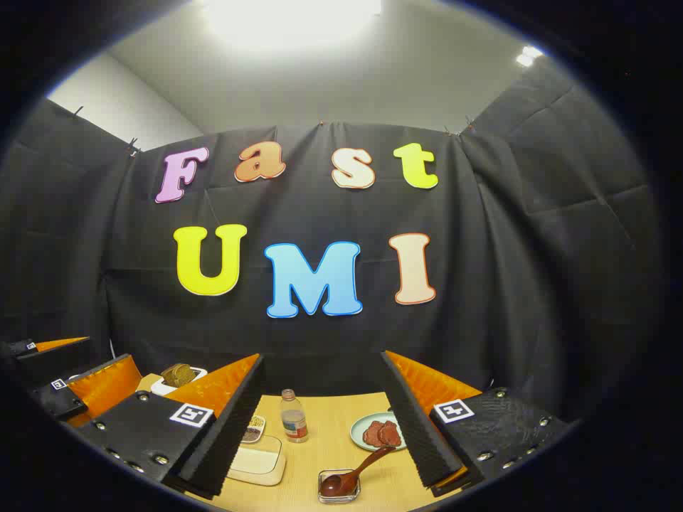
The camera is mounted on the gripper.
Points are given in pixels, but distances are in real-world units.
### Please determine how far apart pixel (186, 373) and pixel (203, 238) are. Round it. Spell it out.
fifty-eight centimetres

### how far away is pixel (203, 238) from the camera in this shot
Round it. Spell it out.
seventy-eight centimetres

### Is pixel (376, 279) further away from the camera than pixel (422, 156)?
nope

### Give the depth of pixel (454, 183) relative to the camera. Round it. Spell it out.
ninety-eight centimetres

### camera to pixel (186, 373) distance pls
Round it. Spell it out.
forty-six centimetres

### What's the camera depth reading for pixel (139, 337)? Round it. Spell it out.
sixty-five centimetres

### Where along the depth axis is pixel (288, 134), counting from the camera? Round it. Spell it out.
ninety-four centimetres

